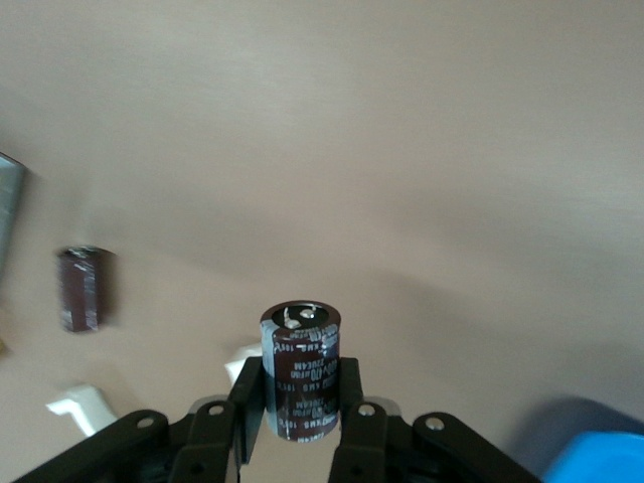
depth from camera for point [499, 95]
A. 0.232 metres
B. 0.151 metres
A.
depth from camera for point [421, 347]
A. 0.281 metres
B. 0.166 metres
A.
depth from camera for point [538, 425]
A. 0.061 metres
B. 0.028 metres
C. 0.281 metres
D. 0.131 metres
C.
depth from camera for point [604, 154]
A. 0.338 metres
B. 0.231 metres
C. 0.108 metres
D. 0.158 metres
B.
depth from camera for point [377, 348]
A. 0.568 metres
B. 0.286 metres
B.
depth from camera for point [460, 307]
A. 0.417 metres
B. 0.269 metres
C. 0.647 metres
B.
